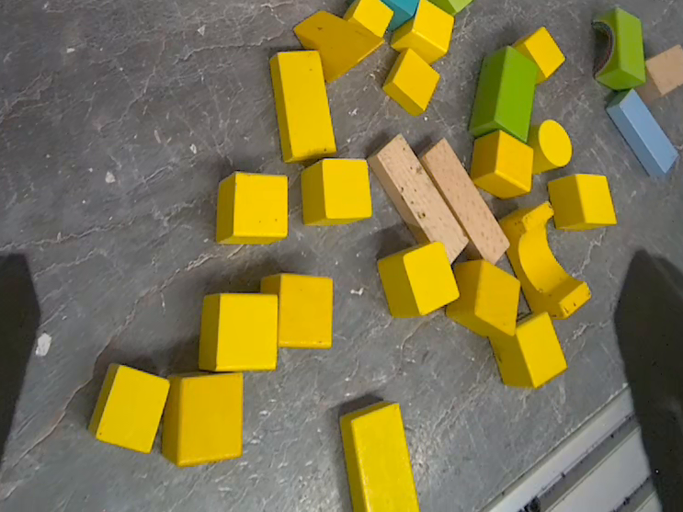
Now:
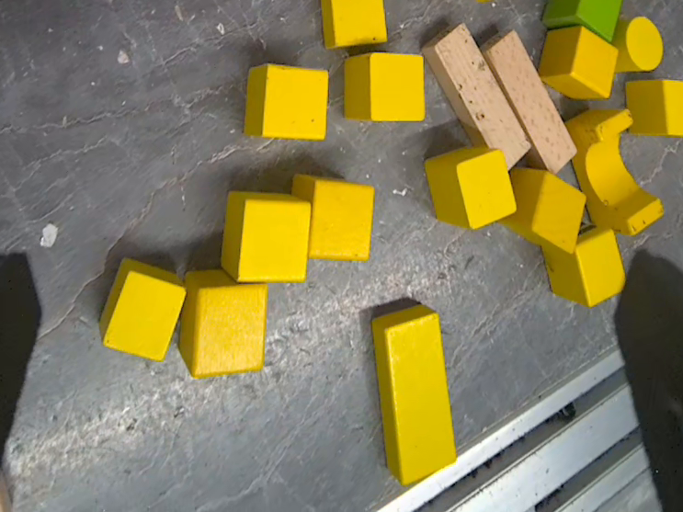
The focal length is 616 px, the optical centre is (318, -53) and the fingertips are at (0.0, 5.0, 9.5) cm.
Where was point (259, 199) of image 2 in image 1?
[232, 295]
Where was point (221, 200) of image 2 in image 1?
[198, 304]
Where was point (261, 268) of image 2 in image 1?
[236, 357]
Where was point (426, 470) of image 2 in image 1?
out of view
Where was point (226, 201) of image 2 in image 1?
[202, 304]
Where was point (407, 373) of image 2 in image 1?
[375, 464]
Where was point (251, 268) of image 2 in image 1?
[227, 358]
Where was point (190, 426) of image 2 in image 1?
out of view
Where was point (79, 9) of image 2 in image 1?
[72, 137]
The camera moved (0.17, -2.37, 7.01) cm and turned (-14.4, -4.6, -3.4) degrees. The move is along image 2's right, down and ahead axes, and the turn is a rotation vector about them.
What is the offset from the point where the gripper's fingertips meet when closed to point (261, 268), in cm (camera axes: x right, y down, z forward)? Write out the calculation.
In image 1: (236, 357)
Lens distortion: small
Without the rotation = (236, 357) rotated by (14.4, 4.6, 3.4) degrees = (276, 157)
Disparity in y = 157 − 268 = -111 px
Pixels from centre = 157 − (-53) = 210 px
Depth = (focal length × move down − pixels from centre × move ahead) ÷ disparity = (616 × (-2.37) − 210 × 7.01) ÷ (-111) = (-1459.92 − 1472.1) ÷ (-111) = -2932.02 ÷ (-111) = 26.4 cm
Right of the camera ≈ -2.5 cm
Down from the camera ≈ 12.9 cm
Offset = (right, down, depth) − fingertips = (-2.5, 12.9, 26.4) − (0.0, 5.0, 9.5) = (-2.5, 7.9, 16.9) cm
If I closed now, would that point be between the fingertips? no
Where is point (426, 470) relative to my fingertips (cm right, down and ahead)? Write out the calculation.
In image 1: out of view, so can't triangulate
Depth by eye ≈ 27.7 cm
Right of the camera ≈ 4.8 cm
Down from the camera ≈ 22.1 cm
Offset = (right, down, depth) − fingertips = (4.8, 22.1, 27.7) − (0.0, 5.0, 9.5) = (4.8, 17.1, 18.2) cm
If I closed now, would that point be between the fingertips? no
